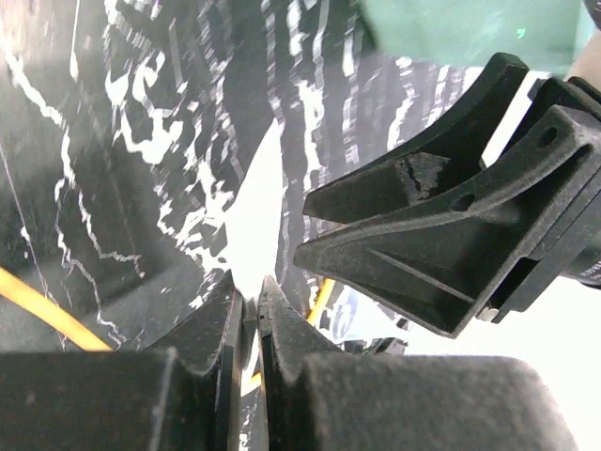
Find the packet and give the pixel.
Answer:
(253,211)

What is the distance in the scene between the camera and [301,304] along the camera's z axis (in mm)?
331

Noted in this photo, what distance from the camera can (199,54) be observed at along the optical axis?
0.187 meters

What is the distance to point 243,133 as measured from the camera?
0.742ft

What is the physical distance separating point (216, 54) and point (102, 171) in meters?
0.083

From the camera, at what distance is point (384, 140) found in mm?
397

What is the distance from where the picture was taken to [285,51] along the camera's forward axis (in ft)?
0.791

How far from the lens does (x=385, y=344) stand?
0.529 m

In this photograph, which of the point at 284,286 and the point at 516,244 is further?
the point at 284,286

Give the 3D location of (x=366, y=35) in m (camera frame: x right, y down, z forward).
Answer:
(0.050, -0.146, 0.320)

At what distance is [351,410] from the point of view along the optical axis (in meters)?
0.031

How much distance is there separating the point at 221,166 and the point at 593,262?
171 millimetres

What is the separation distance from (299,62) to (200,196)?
11.2cm

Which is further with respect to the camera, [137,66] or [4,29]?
[137,66]

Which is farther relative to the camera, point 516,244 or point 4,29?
point 516,244

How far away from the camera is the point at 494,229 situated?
0.162 m

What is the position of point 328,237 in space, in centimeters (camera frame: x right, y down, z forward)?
(1.2, 0.5, 18.1)
